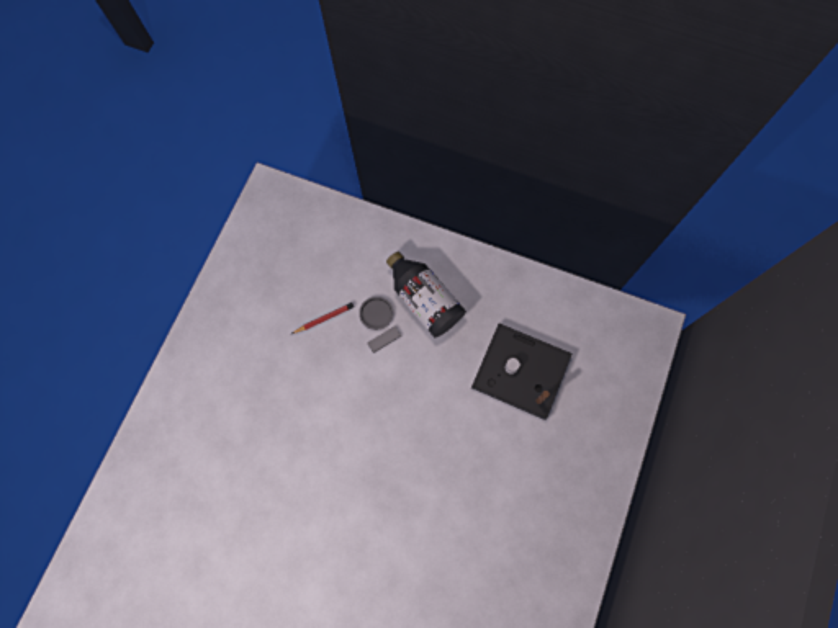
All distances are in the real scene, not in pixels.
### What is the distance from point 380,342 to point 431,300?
0.12 m.

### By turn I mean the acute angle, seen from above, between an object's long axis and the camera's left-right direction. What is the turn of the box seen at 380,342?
32 degrees.

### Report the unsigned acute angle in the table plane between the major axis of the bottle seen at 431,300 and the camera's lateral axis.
51 degrees.

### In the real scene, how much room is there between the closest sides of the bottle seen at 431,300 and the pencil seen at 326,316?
0.07 m.

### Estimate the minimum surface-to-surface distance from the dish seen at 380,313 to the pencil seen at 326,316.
0.01 m.

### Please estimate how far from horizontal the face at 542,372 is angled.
0 degrees.

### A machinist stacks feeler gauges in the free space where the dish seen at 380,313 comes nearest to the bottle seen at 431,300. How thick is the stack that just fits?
0.02 m.

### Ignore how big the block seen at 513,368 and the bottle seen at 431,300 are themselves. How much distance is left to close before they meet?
0.06 m.

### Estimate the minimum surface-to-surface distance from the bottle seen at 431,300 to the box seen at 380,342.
0.04 m.

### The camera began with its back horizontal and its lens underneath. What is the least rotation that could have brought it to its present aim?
16 degrees.

